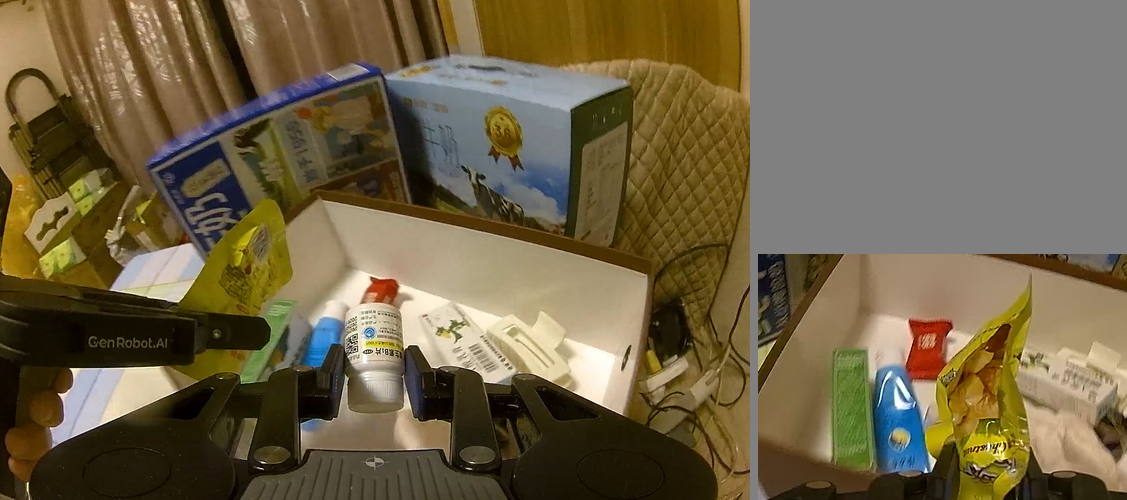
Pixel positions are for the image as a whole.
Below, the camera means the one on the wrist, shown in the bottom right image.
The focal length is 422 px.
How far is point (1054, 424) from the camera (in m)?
0.34
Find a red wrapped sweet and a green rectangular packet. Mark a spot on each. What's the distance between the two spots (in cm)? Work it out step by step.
Red wrapped sweet: at (931, 348), depth ≈ 40.4 cm
Green rectangular packet: at (852, 407), depth ≈ 30.0 cm
Gap across the image ≈ 6.4 cm
Depth gap = 40.4 − 30.0 = 10.4 cm
Distance = √(gap across the image² + depth gap²) = √(6.4² + 10.4²) = 12.2 cm
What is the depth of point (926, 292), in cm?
42.5
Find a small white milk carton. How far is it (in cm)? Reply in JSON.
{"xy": [1068, 385], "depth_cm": 36.6}
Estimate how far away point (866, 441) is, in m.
0.28
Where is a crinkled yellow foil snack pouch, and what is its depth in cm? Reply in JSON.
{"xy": [986, 424], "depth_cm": 14.1}
